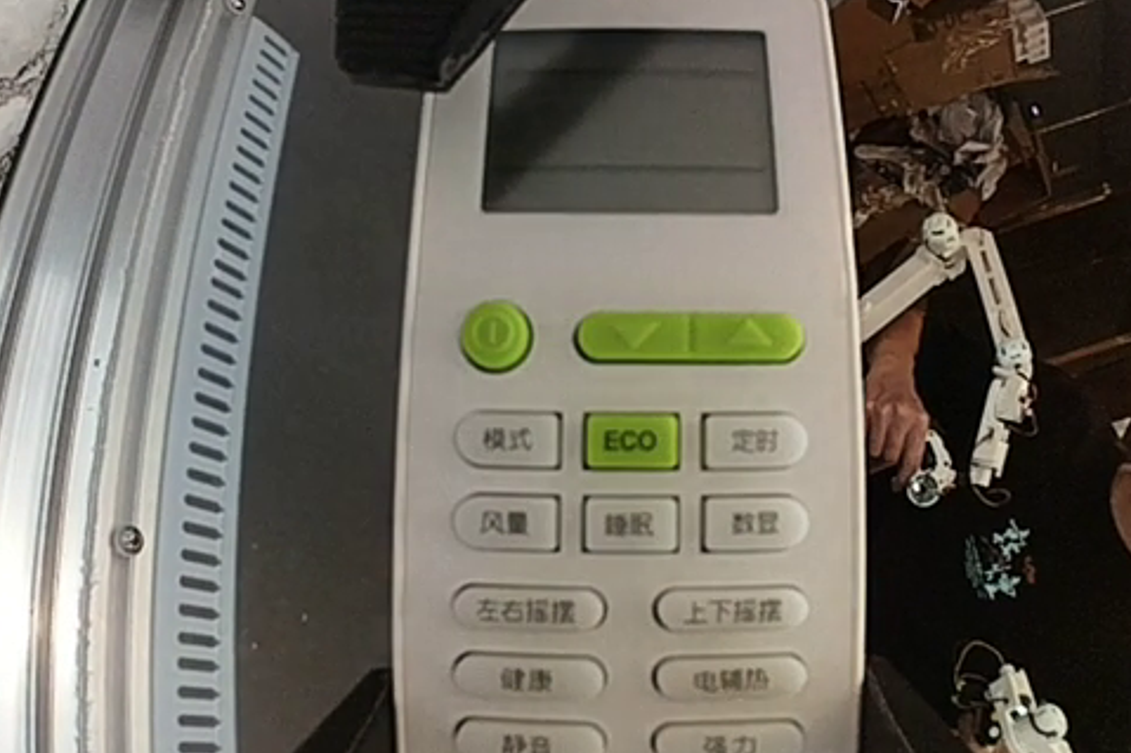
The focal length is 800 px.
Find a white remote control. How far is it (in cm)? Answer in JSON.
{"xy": [631, 588], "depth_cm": 8.5}
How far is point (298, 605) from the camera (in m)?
0.305
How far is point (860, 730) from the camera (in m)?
0.083
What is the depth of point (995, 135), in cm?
315.1
